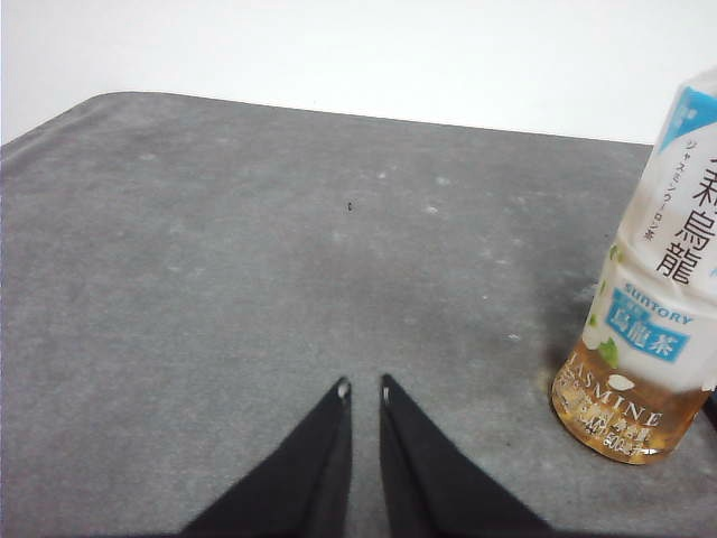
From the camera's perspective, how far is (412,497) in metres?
0.079

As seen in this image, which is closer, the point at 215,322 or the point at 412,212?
the point at 215,322

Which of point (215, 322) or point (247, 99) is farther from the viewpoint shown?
point (247, 99)

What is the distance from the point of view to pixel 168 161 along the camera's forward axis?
1.655ft

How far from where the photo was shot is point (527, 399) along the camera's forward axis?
0.284m

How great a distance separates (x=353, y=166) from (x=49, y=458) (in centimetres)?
39.1

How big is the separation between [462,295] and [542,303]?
58mm

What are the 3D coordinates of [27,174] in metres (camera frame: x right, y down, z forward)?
(-0.300, -0.084, 0.452)

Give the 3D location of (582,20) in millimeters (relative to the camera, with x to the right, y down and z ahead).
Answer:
(261, -303, 621)

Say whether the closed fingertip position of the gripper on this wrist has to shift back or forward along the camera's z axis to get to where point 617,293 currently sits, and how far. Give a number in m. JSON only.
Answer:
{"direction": "forward", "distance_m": 0.099}

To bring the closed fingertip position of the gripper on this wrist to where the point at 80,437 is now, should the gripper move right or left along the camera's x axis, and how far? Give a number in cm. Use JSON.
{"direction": "left", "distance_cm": 13.4}

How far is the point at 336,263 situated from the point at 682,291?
235 millimetres

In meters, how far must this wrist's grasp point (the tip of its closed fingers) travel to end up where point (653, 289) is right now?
0.140

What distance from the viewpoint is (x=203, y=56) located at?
0.660 m

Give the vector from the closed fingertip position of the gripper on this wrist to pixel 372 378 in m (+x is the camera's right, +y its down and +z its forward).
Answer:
(0.002, 0.032, 0.164)

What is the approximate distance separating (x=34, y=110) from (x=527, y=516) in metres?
0.840

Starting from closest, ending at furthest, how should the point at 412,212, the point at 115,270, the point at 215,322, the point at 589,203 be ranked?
1. the point at 215,322
2. the point at 115,270
3. the point at 412,212
4. the point at 589,203

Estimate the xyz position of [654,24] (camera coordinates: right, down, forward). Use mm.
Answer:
(350, -299, 619)

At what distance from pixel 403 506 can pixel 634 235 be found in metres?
0.169

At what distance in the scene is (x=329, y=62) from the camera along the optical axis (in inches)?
25.95

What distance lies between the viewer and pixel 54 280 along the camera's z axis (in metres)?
0.332

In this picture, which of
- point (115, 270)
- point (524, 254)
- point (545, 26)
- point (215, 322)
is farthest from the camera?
point (545, 26)

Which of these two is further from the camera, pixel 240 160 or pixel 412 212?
pixel 240 160

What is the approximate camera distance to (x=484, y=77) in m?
0.664

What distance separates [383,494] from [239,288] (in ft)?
0.569

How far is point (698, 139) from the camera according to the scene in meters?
0.180

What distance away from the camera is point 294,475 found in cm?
7.9
